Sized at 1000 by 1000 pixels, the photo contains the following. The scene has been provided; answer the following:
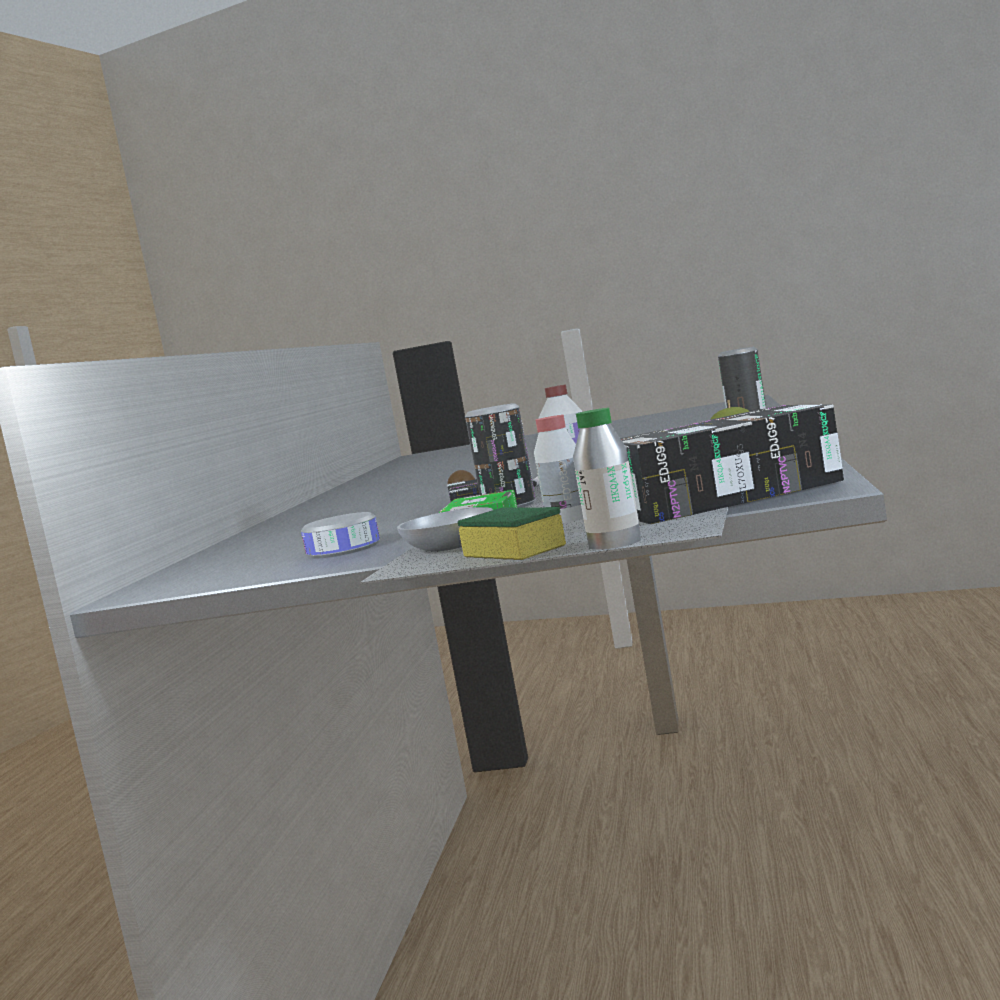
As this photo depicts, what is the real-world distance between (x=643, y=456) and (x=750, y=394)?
48.8 cm

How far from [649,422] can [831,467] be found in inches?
44.03

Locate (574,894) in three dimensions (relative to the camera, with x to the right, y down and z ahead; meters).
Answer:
(0.139, 0.739, 2.069)

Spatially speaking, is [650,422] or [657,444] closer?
[657,444]

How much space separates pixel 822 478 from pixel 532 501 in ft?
1.202

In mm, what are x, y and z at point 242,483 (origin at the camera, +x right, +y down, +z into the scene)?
(-382, -24, 1640)

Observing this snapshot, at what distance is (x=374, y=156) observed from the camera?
412.2 cm

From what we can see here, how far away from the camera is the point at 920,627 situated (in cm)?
327.7

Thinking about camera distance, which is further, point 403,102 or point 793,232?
point 403,102

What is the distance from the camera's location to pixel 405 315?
13.770ft

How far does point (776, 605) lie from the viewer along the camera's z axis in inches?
149.74

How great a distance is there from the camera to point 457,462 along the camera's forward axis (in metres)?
2.091

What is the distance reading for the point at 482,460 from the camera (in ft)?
4.294

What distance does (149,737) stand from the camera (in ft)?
4.188

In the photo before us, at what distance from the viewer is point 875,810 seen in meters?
2.184

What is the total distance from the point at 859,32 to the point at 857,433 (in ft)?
4.079

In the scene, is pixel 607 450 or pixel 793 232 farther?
pixel 793 232
